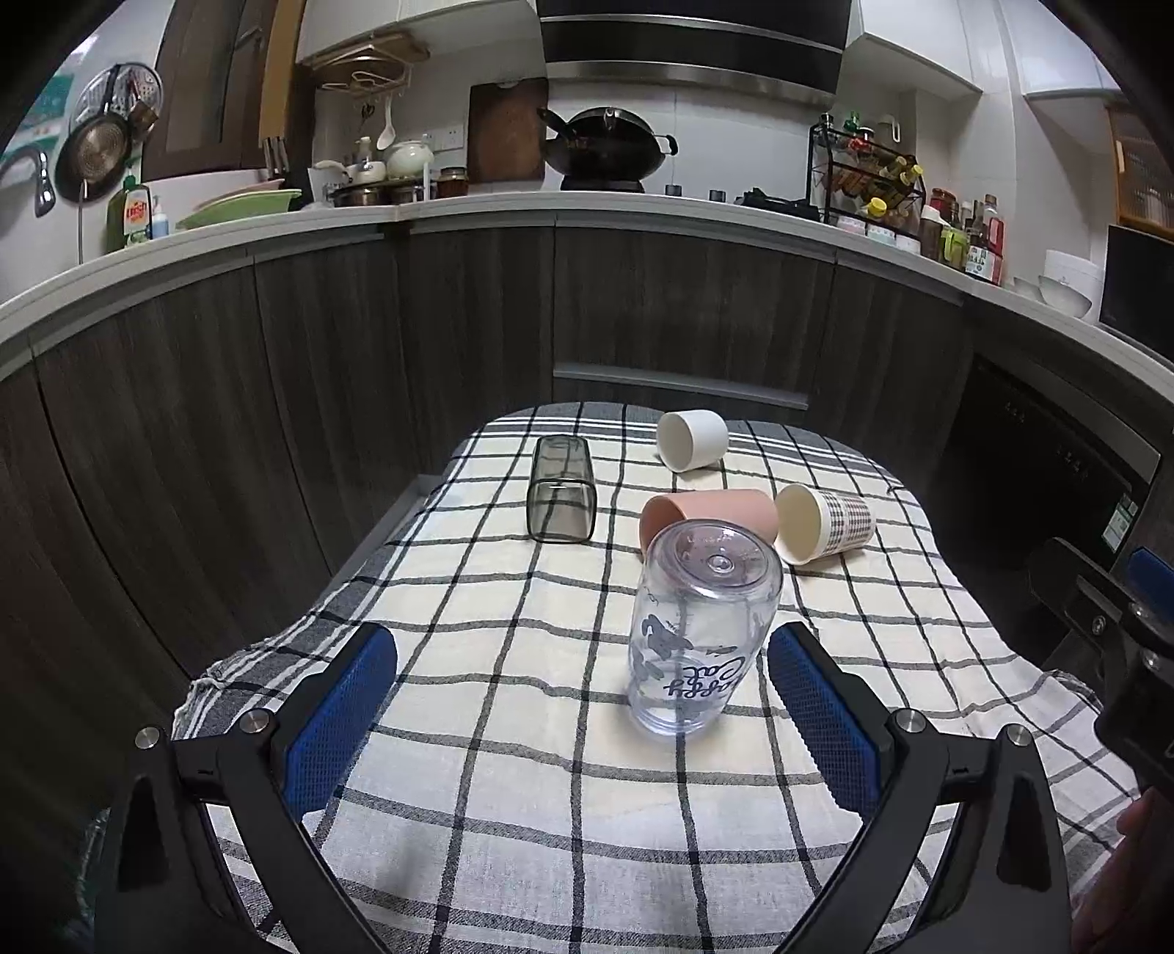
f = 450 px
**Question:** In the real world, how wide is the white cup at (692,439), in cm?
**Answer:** Roughly 8.3cm.

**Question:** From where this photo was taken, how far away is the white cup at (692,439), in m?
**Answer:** Roughly 0.458m.

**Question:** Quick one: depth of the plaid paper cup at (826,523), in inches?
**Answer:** Roughly 13.3in.

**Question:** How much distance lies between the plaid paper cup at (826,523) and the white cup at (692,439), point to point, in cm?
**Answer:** Roughly 17.1cm.

